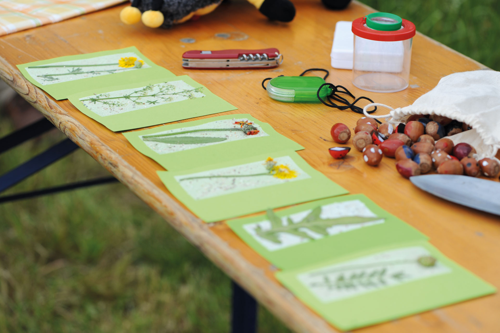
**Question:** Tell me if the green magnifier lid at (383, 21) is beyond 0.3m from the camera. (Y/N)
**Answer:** Y

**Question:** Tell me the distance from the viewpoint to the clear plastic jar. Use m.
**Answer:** 0.797

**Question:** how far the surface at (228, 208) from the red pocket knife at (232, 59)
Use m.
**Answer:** 0.274

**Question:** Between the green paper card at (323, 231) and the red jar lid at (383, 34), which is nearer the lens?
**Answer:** green paper card

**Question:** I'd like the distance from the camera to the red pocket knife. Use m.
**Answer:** 0.839

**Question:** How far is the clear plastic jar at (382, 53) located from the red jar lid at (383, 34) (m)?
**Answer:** 0.048

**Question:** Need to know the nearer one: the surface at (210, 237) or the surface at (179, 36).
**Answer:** surface at (210, 237)

